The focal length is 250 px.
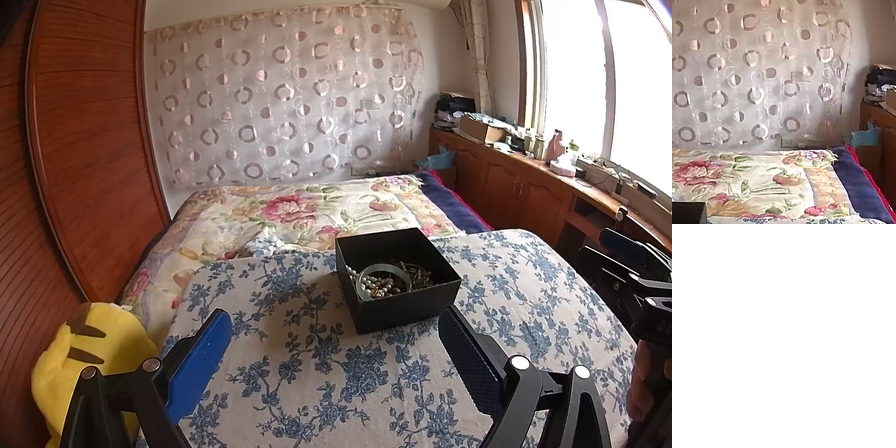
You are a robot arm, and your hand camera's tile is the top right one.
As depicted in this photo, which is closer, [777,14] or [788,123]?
[777,14]

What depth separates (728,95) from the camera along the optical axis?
2.12 meters

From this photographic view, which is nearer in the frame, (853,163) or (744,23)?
(853,163)

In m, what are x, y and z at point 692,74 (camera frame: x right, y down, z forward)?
(-0.757, -0.343, 2.037)

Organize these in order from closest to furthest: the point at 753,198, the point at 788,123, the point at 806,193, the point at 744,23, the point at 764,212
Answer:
the point at 764,212
the point at 753,198
the point at 806,193
the point at 744,23
the point at 788,123

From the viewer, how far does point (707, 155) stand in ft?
4.61

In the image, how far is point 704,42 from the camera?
79.17 inches

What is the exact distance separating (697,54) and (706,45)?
0.351 ft

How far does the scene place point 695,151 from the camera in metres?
1.45

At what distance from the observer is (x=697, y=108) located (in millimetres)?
2091

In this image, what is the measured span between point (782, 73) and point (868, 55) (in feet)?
2.79

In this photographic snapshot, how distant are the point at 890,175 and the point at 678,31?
201.9 cm

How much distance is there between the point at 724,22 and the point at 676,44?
0.45 meters

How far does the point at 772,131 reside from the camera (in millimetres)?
2222

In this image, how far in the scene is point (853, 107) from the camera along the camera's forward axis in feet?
7.45

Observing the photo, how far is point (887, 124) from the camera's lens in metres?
1.83

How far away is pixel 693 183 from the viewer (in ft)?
3.52

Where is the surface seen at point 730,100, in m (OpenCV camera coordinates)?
(-0.453, -0.096, 2.124)

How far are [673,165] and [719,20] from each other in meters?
1.32

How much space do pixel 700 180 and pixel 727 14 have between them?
4.816ft

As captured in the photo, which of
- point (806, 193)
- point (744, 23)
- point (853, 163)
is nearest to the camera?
point (806, 193)

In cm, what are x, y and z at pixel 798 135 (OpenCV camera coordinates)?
(13.0, 19.9, 223.0)

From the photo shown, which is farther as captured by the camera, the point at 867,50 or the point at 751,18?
the point at 867,50
